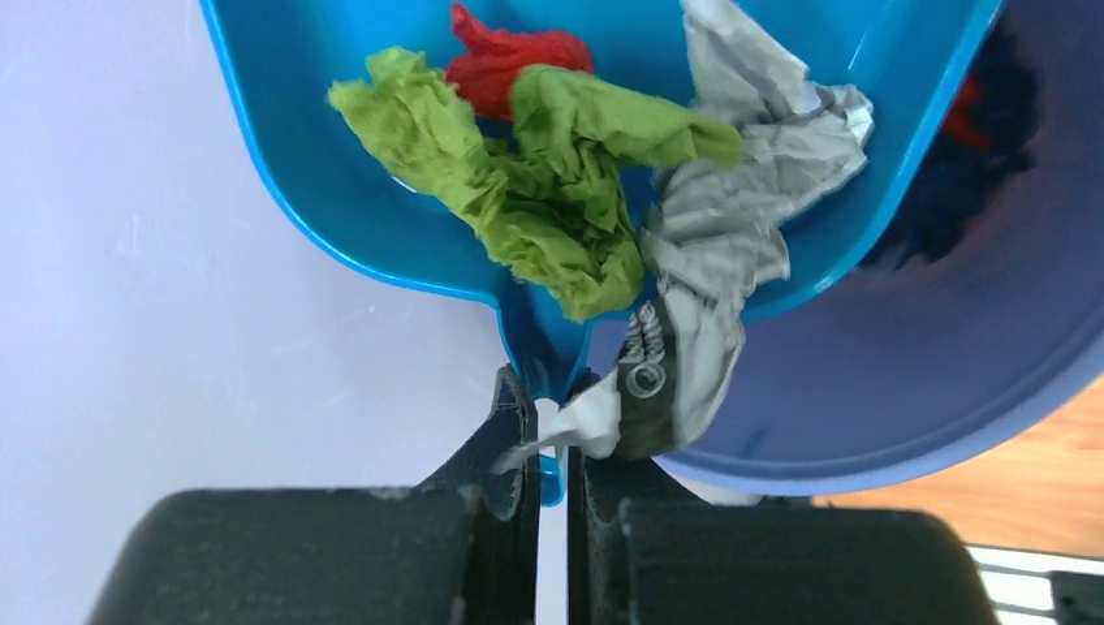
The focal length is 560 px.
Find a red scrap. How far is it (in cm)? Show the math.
Position in the image: (504, 51)
Endpoints: (500, 118), (523, 34)
Apparent span = √((523 − 500)² + (118 − 34)²) = 87 px
Physical span ≈ 1.6 cm
Distance from the camera = focal length × physical span ÷ apparent span = 560 × 1.6 ÷ 87 = 10.3 cm
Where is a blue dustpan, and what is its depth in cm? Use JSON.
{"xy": [366, 211], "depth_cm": 12.1}
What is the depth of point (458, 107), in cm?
10.6
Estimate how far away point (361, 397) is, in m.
0.26
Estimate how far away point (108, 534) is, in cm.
18.4
